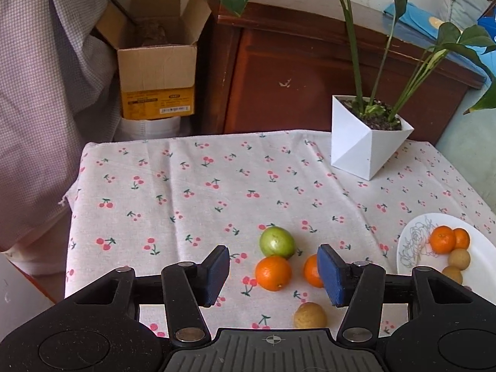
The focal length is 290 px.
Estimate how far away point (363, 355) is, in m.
0.05
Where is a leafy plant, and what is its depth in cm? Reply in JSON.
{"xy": [369, 144], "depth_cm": 32.2}
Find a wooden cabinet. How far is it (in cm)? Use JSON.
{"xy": [312, 79], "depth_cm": 34.6}
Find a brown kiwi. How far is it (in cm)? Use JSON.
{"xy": [309, 315], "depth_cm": 19.5}
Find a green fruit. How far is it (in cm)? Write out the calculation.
Pixel: (277, 242)
Opposite edges: (259, 240), (294, 243)
Size in the image = √((294 − 259)² + (243 − 240)²) = 35 px
Actual size ≈ 3.0 cm
Distance from the camera = focal length × actual size / size in the image = 290 × 3.0 / 35 = 24.9 cm
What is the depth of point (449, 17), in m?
0.54
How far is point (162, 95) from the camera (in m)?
0.44
